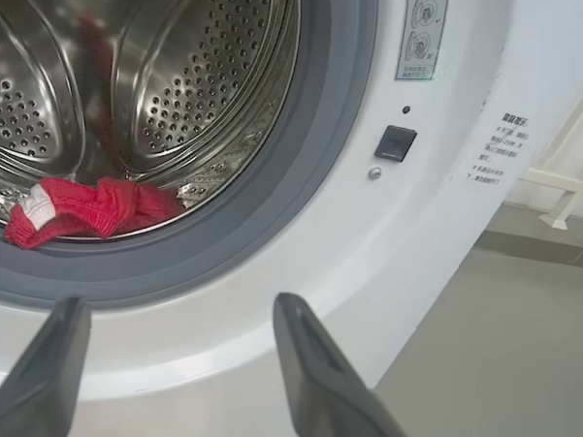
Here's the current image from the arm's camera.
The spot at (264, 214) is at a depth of 32.7 cm.
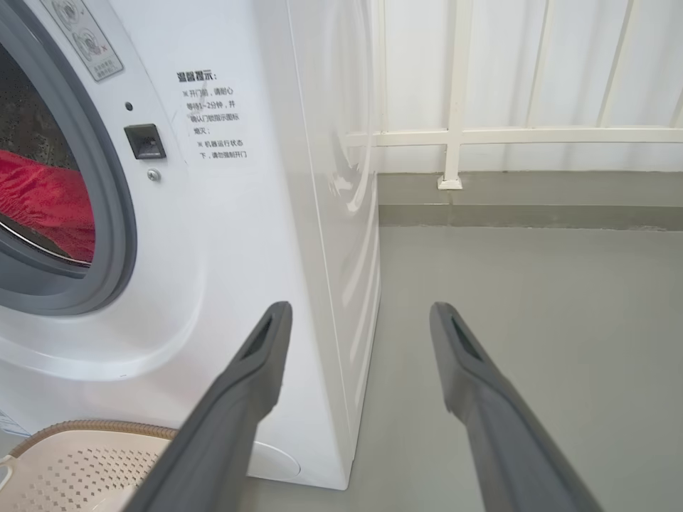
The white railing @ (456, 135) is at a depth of 92.8 cm.
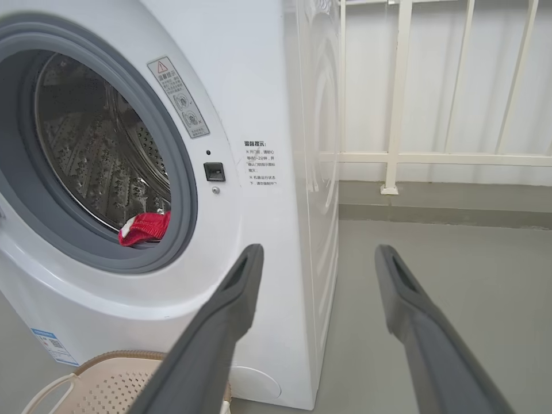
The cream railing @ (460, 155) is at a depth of 96.1 cm.
